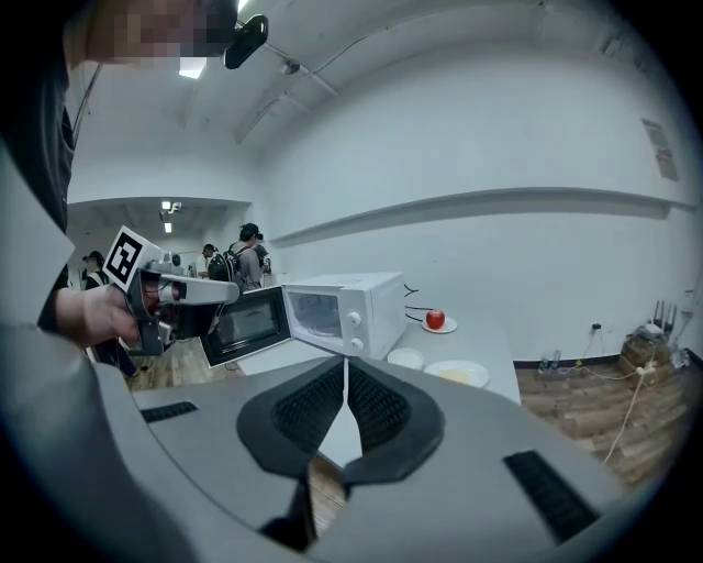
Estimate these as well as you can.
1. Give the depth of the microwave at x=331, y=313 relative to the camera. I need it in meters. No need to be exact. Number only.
0.82
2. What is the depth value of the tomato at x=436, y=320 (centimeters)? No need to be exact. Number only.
62
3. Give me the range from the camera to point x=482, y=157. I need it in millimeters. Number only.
844
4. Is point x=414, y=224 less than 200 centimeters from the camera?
yep
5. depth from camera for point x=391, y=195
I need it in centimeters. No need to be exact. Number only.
130
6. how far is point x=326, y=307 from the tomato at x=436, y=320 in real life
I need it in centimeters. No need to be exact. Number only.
54
